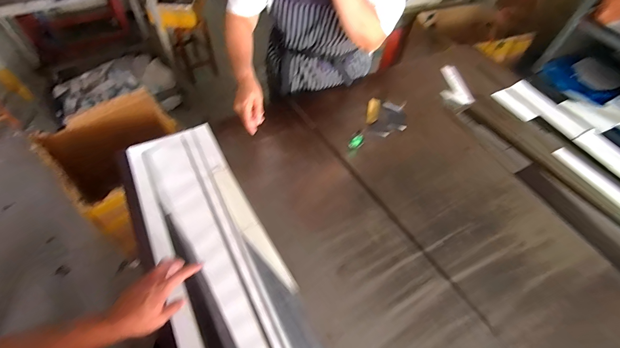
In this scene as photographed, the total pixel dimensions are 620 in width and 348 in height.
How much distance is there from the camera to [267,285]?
685 millimetres

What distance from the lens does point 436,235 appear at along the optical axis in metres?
0.80

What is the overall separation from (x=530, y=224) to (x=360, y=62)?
73.2 centimetres

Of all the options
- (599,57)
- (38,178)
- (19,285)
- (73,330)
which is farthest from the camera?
(599,57)

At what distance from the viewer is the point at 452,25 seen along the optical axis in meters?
2.04

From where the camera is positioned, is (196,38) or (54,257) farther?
(196,38)

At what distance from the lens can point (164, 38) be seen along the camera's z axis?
1670mm

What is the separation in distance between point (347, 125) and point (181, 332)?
73.3 cm

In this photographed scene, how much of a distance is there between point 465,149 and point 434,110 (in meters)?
0.17

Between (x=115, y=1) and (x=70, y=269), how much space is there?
1.88m

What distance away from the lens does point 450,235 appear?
803 mm

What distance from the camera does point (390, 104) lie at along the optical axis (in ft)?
3.42

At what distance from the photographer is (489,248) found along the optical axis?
0.79 metres

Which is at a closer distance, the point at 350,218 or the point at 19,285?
the point at 350,218

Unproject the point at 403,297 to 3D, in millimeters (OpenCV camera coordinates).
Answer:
(216, 286, 700)

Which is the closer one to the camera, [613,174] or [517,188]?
[517,188]

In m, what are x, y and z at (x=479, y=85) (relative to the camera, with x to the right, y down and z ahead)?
(0.704, -0.370, 1.260)

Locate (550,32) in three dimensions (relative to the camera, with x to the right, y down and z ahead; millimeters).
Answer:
(1347, -796, 1699)

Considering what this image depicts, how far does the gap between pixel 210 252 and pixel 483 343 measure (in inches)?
25.18

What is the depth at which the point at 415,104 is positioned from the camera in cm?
105.9

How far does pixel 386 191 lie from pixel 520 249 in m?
0.37

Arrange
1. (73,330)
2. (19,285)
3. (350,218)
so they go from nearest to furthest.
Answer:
1. (73,330)
2. (350,218)
3. (19,285)

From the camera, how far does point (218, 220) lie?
2.523 feet
